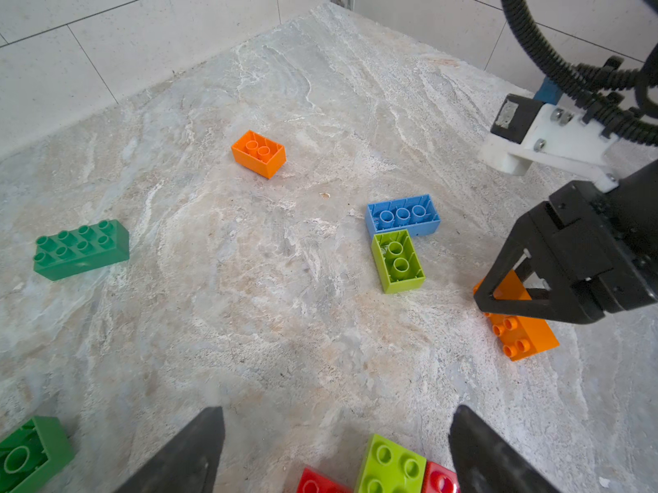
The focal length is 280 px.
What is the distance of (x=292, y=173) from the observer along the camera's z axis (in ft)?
1.02

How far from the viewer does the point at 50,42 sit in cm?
32.9

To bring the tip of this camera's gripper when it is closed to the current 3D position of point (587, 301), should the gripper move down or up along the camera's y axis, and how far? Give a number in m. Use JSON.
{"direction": "up", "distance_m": 0.024}

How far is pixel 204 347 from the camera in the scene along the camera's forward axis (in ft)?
0.71

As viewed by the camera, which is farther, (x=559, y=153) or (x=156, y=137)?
(x=156, y=137)

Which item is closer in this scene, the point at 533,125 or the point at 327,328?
the point at 533,125

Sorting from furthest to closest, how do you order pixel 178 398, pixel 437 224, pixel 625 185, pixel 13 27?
pixel 13 27 > pixel 437 224 > pixel 178 398 > pixel 625 185

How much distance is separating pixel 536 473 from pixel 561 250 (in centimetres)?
14.1

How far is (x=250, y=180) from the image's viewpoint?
11.99 inches

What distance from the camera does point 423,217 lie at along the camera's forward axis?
0.26 metres

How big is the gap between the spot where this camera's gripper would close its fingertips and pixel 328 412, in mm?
114

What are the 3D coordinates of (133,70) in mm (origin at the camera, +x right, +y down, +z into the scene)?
(-265, -224, 393)

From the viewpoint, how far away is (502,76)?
0.45m

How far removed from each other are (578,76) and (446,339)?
0.559 feet

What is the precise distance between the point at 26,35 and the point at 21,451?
38.5 centimetres

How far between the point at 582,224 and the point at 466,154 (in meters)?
0.20

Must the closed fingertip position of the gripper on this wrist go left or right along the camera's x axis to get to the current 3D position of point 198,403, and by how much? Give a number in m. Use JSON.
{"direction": "left", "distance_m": 0.096}

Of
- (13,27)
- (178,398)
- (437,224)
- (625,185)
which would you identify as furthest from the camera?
(13,27)

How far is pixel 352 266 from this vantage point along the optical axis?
25.0cm

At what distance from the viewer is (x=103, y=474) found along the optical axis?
0.18 metres

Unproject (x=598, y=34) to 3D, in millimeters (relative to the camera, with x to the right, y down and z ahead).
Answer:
(347, -255, 356)

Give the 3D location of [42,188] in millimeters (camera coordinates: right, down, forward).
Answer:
(-298, -57, 300)

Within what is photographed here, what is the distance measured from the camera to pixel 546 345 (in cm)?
19.1

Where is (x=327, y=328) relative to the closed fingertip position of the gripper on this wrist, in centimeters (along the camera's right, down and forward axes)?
(-0.4, 0.9, 13.0)

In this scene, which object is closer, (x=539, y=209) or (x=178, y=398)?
(x=539, y=209)

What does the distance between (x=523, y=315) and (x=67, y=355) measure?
0.34 m

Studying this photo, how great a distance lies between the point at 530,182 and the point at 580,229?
0.18 m
